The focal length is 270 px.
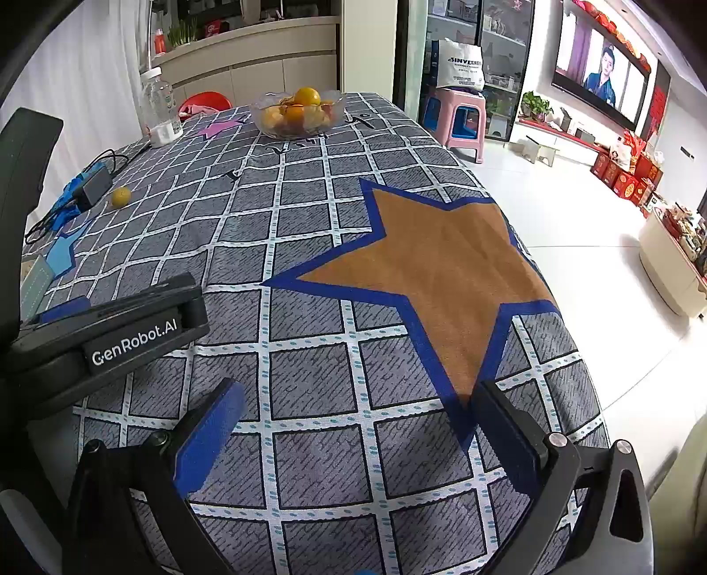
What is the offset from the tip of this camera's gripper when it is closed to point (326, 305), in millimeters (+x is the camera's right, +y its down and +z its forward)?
(-16, -34, 9)

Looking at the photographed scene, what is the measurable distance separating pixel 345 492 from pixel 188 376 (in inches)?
3.56

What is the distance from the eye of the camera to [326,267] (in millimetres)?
154

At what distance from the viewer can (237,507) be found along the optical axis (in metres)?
0.08

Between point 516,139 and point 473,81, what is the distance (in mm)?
904

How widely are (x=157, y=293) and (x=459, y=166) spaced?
258mm

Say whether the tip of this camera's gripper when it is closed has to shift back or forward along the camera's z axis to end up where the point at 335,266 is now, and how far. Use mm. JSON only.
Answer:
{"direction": "forward", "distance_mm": 25}

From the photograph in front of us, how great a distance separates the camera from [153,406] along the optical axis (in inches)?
3.98

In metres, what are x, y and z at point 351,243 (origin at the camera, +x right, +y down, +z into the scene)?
(-0.003, -0.036, 0.165)

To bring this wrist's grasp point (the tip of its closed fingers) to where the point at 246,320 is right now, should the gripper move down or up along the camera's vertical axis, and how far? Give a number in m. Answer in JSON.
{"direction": "up", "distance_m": 0.027}

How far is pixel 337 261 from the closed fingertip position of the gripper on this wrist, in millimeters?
66

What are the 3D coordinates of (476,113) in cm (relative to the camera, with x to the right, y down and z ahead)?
(73.8, -115.2, 125.2)

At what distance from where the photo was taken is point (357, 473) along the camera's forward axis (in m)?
0.09

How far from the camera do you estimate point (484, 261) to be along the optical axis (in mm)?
149

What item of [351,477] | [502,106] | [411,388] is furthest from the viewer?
[502,106]

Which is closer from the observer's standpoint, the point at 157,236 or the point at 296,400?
the point at 296,400

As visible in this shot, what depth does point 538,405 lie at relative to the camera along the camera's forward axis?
3.77 inches

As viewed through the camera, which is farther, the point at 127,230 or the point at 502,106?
the point at 502,106

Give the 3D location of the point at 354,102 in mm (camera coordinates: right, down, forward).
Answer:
(-3, -347, 384)

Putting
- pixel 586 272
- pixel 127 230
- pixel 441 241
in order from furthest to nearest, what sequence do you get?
pixel 586 272
pixel 127 230
pixel 441 241

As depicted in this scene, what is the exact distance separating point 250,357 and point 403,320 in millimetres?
76

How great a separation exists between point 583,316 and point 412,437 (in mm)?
1102

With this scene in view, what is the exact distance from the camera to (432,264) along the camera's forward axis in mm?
152

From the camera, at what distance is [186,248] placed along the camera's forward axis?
0.17m

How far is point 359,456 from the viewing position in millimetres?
96

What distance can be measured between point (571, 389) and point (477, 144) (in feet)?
5.82
